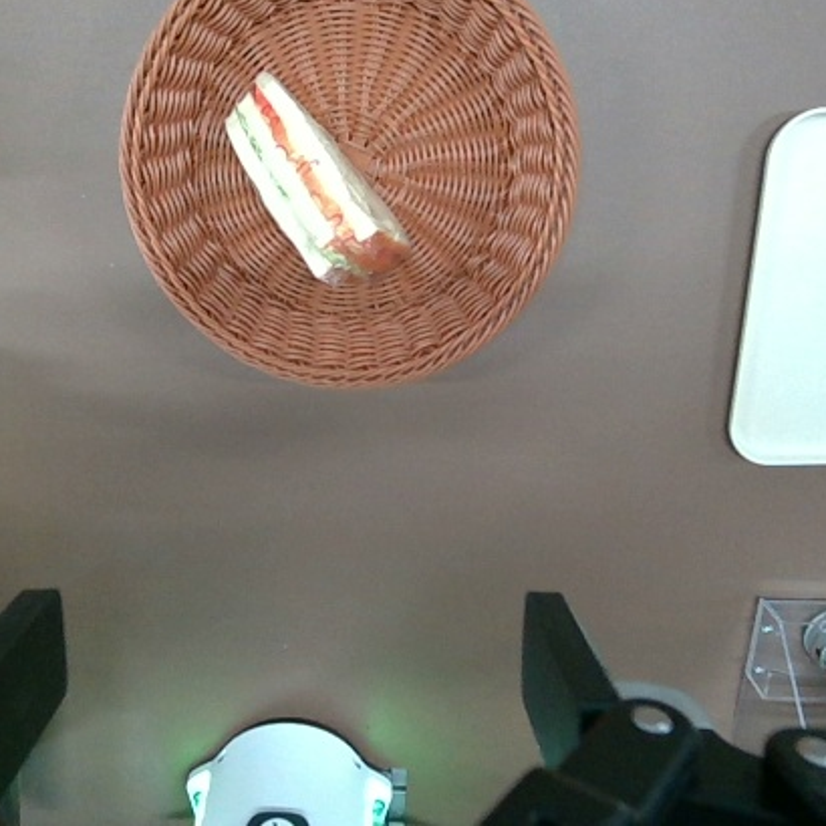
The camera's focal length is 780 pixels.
(1) Left/right offset of the basket at (395, 35) with respect to the end effector?
Solution: 3.9 centimeters right to line up with the basket at (395, 35).
(2) As the gripper's camera sees it, which way, up or down, to aim at the basket at (395, 35)?
Solution: Up, in the image.
(3) How deep is the basket at (395, 35) relative to the fingertips, in the gripper's pointing direction?
Solution: Around 38.4 centimeters forward.
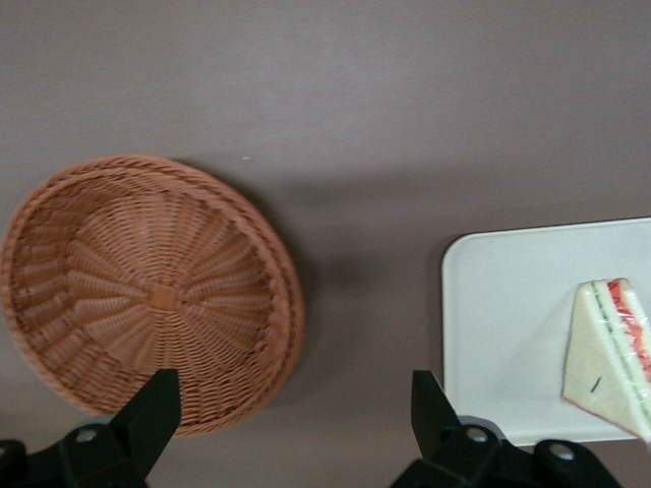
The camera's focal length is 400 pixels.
(4) Left/right offset of the basket at (143, 268) with respect to the end effector?
Solution: 17.6 centimeters left to line up with the basket at (143, 268).
(5) How deep is the basket at (143, 268) relative to the fingertips, in the gripper's pointing direction?
Solution: Around 24.4 centimeters forward.
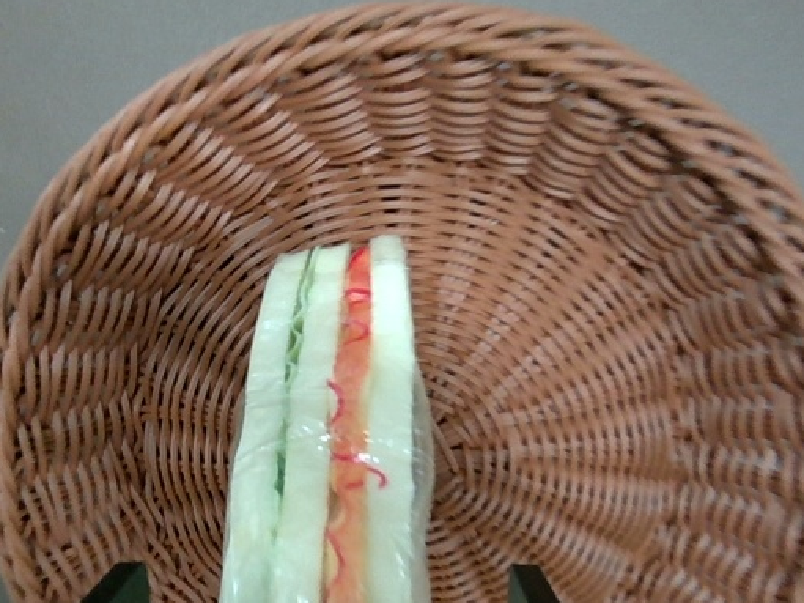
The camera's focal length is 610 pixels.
(6) Left/right offset of the basket at (638, 334) with respect to the end effector?
Solution: 10.9 centimeters right to line up with the basket at (638, 334).
(7) How deep is the basket at (638, 334) relative to the fingertips, in the gripper's pointing direction?
Solution: Around 7.3 centimeters forward.
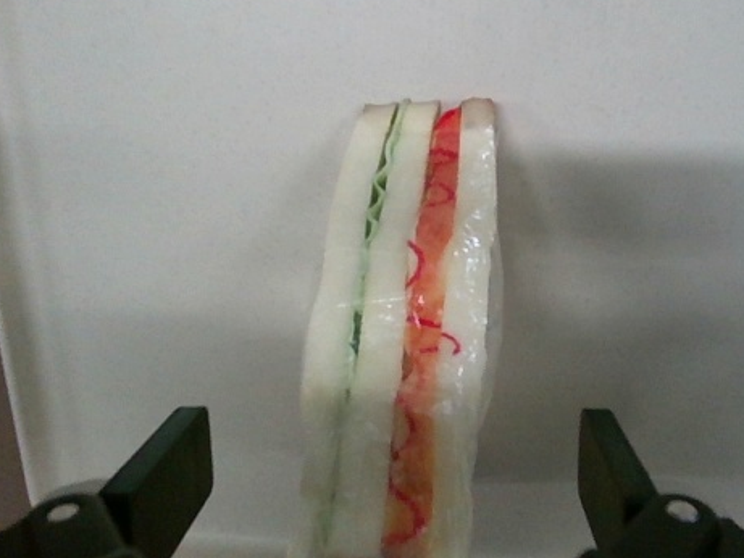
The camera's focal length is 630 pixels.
(8) Left/right offset of the tray at (717, 66) with respect to the end effector?
Solution: 10.3 centimeters right to line up with the tray at (717, 66).
(9) How deep is the tray at (717, 66) relative to the fingertips, in the gripper's pointing direction?
Solution: Around 6.0 centimeters forward.
